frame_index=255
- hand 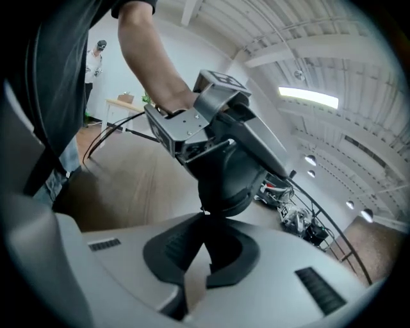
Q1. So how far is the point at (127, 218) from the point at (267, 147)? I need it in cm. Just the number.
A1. 25.8

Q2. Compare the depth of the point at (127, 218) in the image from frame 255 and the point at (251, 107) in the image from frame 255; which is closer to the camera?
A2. point at (127, 218) in the image from frame 255

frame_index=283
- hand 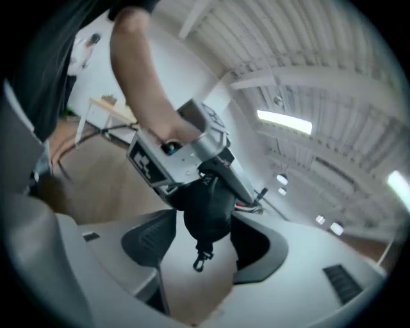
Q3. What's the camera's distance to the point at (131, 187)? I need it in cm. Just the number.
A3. 27.0

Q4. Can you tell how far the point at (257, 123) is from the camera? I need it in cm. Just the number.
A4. 311.2

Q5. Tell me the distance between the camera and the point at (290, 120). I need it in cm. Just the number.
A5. 128.1

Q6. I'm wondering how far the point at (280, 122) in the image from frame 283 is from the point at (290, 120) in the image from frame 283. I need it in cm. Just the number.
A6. 24.2

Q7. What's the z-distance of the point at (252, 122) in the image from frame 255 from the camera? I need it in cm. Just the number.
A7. 10.6

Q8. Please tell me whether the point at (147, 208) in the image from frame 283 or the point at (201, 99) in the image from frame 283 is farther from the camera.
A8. point at (201, 99) in the image from frame 283

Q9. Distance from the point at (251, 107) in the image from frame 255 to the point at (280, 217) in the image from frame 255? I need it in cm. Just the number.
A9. 283.7

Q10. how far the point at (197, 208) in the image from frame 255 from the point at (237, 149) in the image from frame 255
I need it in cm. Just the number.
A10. 20.7

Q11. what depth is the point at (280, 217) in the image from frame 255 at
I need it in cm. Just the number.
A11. 39.8

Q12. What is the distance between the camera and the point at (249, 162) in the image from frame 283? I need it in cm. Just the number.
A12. 397.9

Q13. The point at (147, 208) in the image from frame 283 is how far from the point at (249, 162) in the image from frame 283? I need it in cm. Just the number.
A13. 429.8

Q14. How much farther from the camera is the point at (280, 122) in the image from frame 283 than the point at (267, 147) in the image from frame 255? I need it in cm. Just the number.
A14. 141.2

